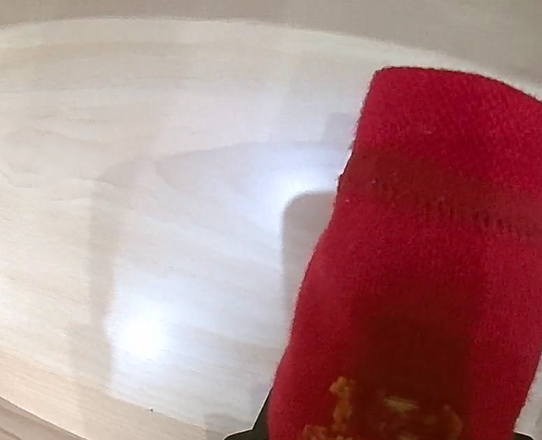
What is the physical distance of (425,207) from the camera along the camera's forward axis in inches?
2.56

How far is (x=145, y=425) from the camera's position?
0.145 metres

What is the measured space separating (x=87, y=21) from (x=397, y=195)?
5.92 inches

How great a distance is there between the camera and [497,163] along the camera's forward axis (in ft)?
0.203

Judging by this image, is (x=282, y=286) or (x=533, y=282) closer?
(x=533, y=282)

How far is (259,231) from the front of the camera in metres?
0.135

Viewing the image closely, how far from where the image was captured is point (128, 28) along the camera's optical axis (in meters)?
0.147

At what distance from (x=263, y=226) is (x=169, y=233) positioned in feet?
0.107

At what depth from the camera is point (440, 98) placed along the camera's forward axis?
0.066 metres

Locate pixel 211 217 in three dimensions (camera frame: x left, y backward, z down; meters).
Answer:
(0.019, -0.138, -0.001)

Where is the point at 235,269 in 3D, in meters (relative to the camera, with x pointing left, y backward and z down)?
(0.011, -0.136, 0.015)

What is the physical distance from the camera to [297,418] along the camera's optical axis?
0.240 ft

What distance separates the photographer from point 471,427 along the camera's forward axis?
0.202 feet

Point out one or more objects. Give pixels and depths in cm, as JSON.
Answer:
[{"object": "red rolled underwear", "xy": [430, 330], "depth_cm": 6.4}, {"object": "wooden drawer", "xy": [67, 204], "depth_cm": 15.0}]

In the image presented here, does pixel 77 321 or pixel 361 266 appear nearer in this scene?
pixel 361 266

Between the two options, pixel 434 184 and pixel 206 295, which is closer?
pixel 434 184

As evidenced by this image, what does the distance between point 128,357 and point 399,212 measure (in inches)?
4.63

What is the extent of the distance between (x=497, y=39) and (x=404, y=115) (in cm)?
8.2
